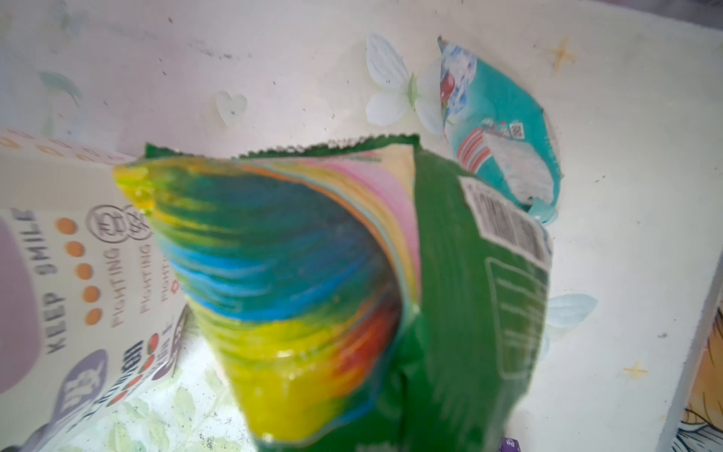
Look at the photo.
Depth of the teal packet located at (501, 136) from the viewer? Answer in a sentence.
The camera is separated from the teal packet located at (501, 136) by 18.9 cm.
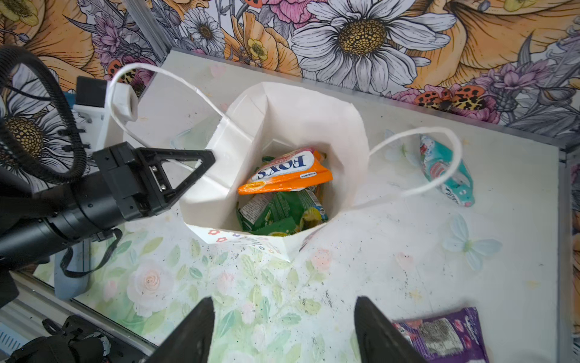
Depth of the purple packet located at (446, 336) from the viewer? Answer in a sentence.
The camera is separated from the purple packet located at (446, 336) by 36.8 cm.
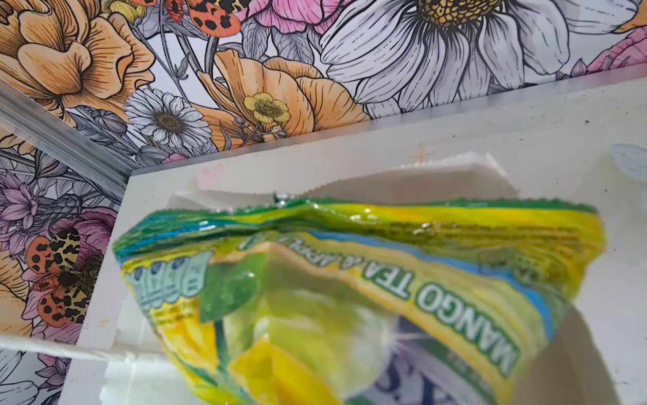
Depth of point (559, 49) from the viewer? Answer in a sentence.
The camera is separated from point (559, 49) by 39.4 cm.
